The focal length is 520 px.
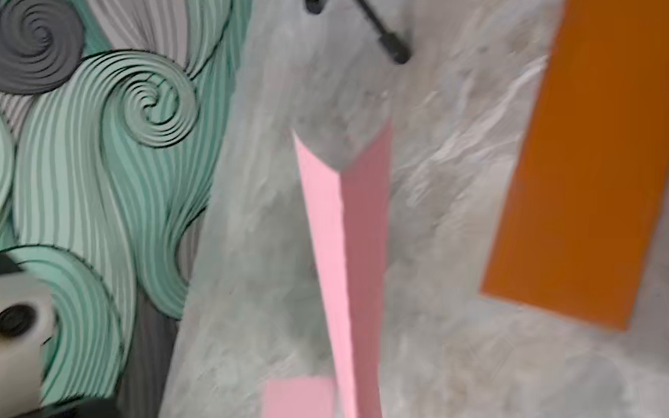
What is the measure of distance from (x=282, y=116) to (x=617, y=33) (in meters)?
0.384

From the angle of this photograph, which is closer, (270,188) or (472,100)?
(472,100)

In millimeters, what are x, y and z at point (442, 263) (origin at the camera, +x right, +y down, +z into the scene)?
(57, 27, 267)

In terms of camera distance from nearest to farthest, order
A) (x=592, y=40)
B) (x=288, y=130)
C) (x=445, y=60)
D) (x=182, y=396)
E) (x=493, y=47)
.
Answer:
(x=592, y=40), (x=493, y=47), (x=445, y=60), (x=288, y=130), (x=182, y=396)

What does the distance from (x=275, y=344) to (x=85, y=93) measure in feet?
1.459

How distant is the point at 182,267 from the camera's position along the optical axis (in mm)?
776

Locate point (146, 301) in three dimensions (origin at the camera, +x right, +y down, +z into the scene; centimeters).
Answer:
(-27.0, 12.7, 75.9)

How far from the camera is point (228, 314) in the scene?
55.8cm

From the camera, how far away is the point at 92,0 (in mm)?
678

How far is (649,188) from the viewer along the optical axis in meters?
0.177

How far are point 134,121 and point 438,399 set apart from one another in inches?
23.72

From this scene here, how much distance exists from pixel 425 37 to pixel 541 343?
0.189m

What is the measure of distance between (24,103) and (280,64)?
341 mm

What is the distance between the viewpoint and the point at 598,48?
0.168 meters

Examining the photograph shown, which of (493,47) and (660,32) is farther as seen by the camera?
(493,47)

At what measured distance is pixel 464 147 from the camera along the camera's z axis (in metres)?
0.271

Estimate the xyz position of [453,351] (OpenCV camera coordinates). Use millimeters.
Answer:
(59, 65, 247)

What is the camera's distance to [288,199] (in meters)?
0.471

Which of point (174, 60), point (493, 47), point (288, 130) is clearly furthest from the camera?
point (174, 60)

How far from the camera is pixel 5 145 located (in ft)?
2.156

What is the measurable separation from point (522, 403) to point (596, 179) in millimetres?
94

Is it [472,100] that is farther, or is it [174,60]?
[174,60]

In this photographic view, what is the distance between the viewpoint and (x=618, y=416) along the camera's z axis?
176mm
